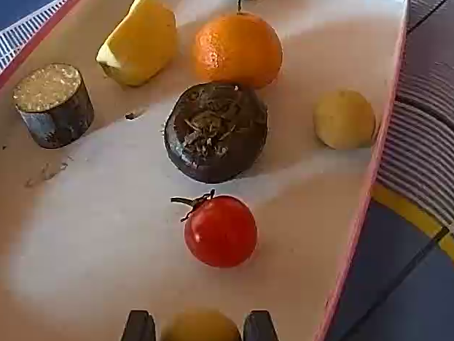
Q: Which sideways nudge to the orange at (237, 48) is the risky one with the small yellowish fruit at (144, 41) nearby, right or left from the camera's view?
(1) left (2) right
A: (1)
Q: Drawing a vertical divider line midway between the small yellowish fruit at (144, 41) and the orange at (237, 48), which side of it is the small yellowish fruit at (144, 41) on, left or right?
(1) left (2) right
A: (1)
